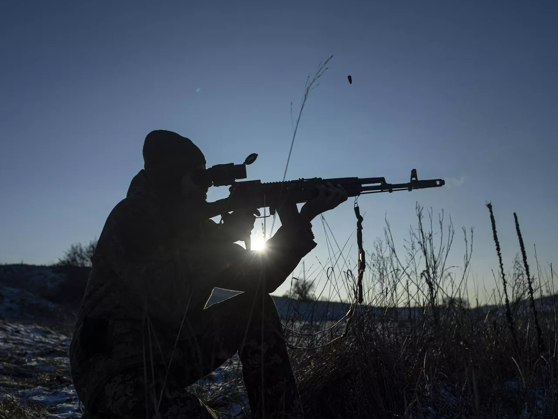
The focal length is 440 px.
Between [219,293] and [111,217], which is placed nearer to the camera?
[111,217]

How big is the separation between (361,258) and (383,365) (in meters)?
0.64

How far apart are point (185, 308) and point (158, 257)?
28 cm

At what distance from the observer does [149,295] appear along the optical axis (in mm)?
1988

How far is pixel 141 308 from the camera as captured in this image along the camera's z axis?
2.06 meters

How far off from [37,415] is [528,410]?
3.27 meters

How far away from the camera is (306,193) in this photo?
2850 mm

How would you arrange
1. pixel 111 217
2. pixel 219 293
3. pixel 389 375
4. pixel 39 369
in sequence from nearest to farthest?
pixel 111 217 < pixel 389 375 < pixel 39 369 < pixel 219 293

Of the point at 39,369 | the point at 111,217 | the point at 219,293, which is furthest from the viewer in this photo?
the point at 219,293

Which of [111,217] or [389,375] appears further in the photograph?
[389,375]

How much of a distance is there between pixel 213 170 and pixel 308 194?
2.10 feet

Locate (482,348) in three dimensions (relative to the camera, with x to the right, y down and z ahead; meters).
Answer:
(1.52, 1.04, 3.52)

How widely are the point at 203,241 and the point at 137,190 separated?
1.58 ft

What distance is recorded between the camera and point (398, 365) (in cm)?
270

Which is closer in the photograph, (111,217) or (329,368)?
(111,217)

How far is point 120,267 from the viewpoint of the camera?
204 cm

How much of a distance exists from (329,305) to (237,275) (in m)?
1.41

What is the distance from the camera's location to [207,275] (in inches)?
92.3

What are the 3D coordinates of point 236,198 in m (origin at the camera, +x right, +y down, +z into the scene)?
(-0.26, -0.06, 2.65)

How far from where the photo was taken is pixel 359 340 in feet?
8.96

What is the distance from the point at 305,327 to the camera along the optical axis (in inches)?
152

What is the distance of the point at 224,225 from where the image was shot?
2.65 m

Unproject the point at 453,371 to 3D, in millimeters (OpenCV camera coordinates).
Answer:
(1202, 1129, 3240)
